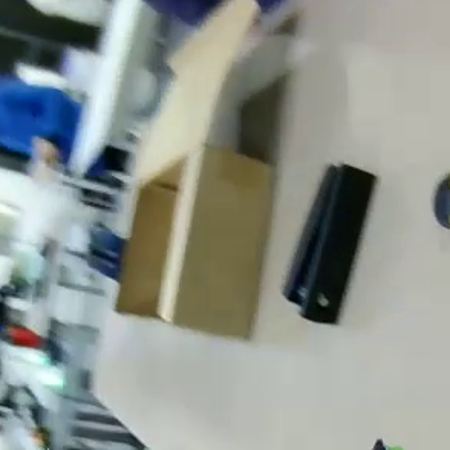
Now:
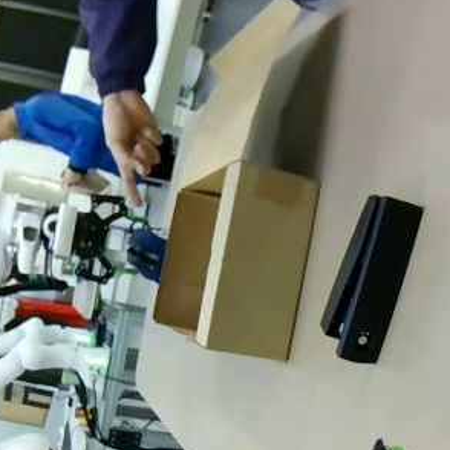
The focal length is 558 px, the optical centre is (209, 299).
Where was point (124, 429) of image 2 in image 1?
[79, 449]
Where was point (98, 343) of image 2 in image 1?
[53, 362]
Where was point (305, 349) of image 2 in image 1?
[265, 324]
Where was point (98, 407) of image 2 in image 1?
[53, 427]
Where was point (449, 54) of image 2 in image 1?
[399, 37]
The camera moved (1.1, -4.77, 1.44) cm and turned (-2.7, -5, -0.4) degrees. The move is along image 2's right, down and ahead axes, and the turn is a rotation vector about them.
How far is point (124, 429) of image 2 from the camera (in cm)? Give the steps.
In image 1: (79, 449)
Lens distortion: too large to triangulate
Depth by eye ≈ 246.0 cm
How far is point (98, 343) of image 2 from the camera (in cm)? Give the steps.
In image 1: (53, 362)
Lens distortion: too large to triangulate
Depth by eye ≈ 259.0 cm
